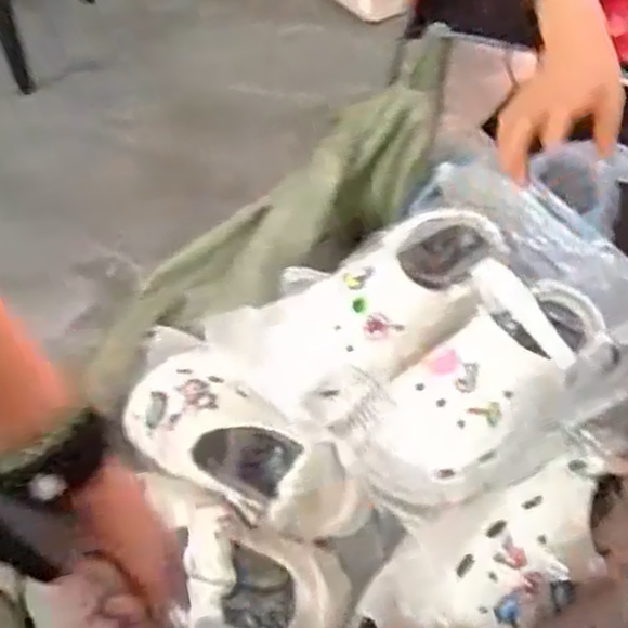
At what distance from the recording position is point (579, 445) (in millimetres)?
710

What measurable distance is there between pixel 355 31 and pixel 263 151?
1.584ft

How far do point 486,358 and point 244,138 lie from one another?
107.8 cm

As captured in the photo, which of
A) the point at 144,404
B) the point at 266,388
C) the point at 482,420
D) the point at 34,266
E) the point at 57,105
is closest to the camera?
the point at 482,420

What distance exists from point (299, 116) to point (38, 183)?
47.3 cm

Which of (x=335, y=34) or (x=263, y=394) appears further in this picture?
(x=335, y=34)

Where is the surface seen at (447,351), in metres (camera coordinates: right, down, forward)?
(0.108, 0.030, 0.675)

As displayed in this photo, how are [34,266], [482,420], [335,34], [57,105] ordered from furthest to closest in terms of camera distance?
[335,34]
[57,105]
[34,266]
[482,420]

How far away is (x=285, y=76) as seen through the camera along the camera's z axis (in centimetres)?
178.7

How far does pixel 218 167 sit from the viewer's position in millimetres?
1608

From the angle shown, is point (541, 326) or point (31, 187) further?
point (31, 187)

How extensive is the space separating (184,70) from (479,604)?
1.44 meters

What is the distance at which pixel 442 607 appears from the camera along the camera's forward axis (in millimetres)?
648

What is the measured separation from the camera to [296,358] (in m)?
0.73

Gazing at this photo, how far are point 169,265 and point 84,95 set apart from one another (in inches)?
36.10

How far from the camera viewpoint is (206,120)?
1732 mm

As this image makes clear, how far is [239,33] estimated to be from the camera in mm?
1903

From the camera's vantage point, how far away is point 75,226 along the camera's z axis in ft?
5.09

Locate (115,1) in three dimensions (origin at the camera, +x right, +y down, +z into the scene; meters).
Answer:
(-0.427, -0.687, 1.940)

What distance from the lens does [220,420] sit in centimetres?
77.7

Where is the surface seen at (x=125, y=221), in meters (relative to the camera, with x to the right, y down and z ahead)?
(-0.323, -0.163, 1.554)

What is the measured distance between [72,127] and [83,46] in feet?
0.89

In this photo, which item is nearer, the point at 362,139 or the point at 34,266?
the point at 362,139
